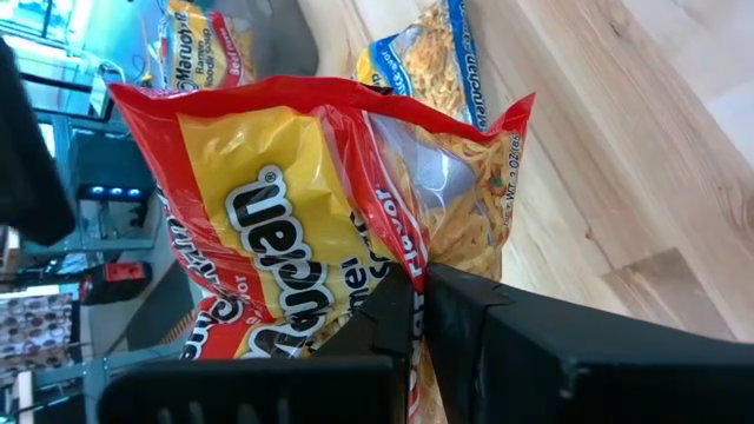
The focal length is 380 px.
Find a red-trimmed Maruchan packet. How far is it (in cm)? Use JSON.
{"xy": [325, 180], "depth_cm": 9.8}
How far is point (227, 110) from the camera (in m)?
0.097
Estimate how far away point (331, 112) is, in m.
0.104
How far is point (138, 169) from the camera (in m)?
2.640
